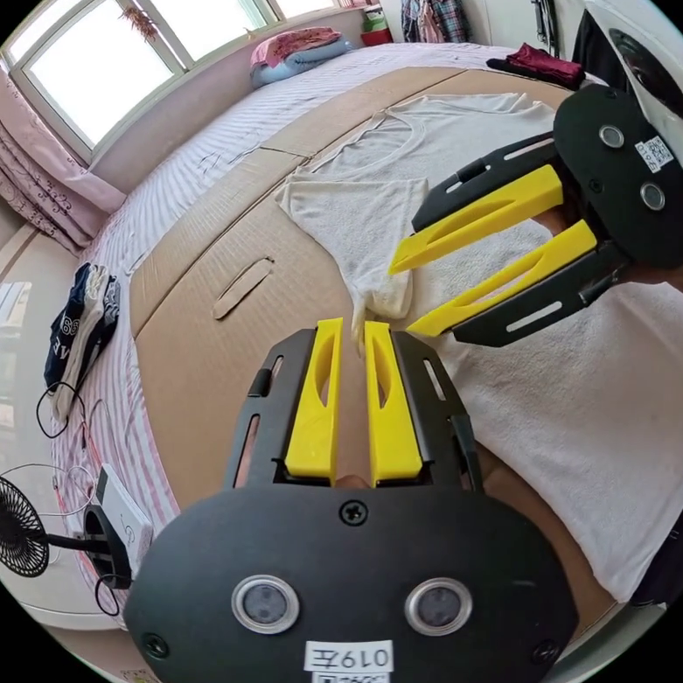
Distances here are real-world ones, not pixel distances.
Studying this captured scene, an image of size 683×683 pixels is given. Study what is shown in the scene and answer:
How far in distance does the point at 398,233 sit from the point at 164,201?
1.232 meters

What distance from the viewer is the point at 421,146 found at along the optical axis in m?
0.371

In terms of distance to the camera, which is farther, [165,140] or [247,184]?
[165,140]

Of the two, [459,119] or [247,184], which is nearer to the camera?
[459,119]

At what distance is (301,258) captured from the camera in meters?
0.374

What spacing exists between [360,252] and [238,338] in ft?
0.740

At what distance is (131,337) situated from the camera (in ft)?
1.717

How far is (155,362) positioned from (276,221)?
15.26 inches

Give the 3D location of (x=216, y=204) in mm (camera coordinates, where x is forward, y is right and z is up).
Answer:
(570, -355, 378)

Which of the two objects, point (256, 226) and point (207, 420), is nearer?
point (207, 420)

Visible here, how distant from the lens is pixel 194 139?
1359mm

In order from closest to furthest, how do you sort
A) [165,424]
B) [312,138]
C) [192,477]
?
[192,477], [165,424], [312,138]

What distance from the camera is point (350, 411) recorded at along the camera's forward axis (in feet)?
0.866

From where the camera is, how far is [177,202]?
2.646ft

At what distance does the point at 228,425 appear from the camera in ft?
1.033

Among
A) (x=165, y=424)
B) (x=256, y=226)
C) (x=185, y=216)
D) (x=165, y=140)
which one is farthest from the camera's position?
(x=165, y=140)

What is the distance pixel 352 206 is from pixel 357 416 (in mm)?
324

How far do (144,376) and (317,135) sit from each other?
0.754 m

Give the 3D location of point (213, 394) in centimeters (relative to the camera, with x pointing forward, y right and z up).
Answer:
(34.3, -19.4, -8.4)

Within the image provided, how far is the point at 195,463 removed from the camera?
31.4 cm

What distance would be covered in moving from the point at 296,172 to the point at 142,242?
0.826 m

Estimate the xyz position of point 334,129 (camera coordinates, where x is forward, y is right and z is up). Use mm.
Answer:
(523, -22, 582)

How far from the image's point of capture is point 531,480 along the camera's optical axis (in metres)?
0.170
